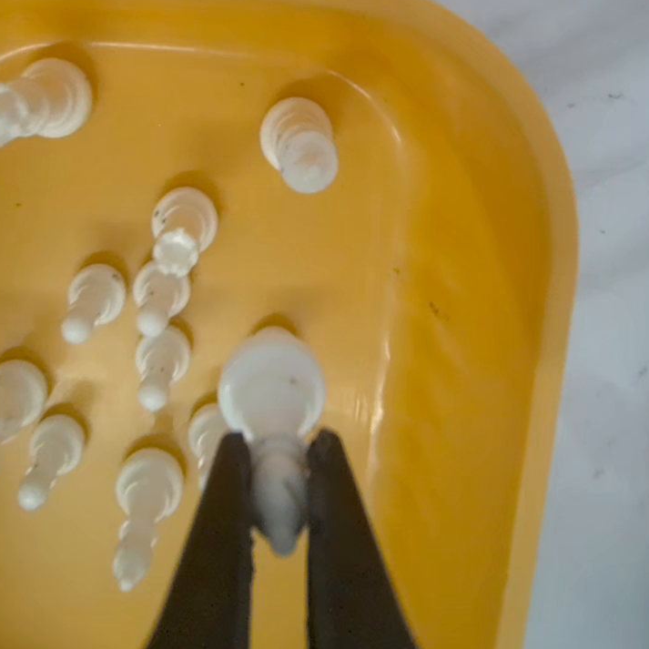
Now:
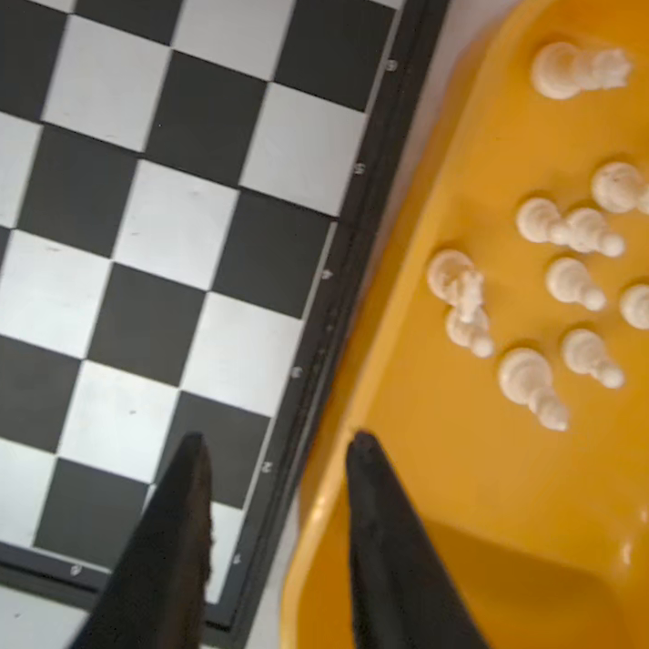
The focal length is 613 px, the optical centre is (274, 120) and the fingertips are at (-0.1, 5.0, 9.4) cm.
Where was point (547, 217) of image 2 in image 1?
[97, 291]
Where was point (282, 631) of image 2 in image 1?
out of view
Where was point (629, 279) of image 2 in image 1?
[251, 325]
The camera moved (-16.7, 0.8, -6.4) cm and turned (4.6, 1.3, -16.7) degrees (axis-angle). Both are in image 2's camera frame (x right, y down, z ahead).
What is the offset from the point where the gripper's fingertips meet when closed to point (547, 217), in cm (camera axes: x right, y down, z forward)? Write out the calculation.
Match in image 1: (97, 291)
Lens distortion: small
Without the rotation = (97, 291) rotated by (-4.6, -1.3, 16.7) degrees = (27, 284)
Shift in x = 27 - 547 = -520 px
Pixels from centre = 27 - 274 = -247 px
Depth = (focal length * move right - pixels from centre * move ahead) / shift = (613 * (-16.7) - (-247) * (-6.4)) / (-520) = (-10237.1 - 1580.8) / (-520) = -11817.9 / (-520) = 22.7 cm
Right of the camera ~ 10.1 cm
Down from the camera ~ 3.4 cm
Offset = (right, down, depth) - fingertips = (10.1, 3.4, 22.7) - (-0.1, 5.0, 9.4) = (10.2, -1.6, 13.3) cm
If I closed now, would that point be between the fingertips? no
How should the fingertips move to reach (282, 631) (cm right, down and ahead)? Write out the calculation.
Match in image 1: out of view, so can't triangulate
Depth ~ 18.0 cm
Right of the camera ~ 0.2 cm
Down from the camera ~ 14.1 cm
Offset = (right, down, depth) - fingertips = (0.2, 14.1, 18.0) - (-0.1, 5.0, 9.4) = (0.3, 9.1, 8.6) cm
If I closed now, would that point be between the fingertips? no
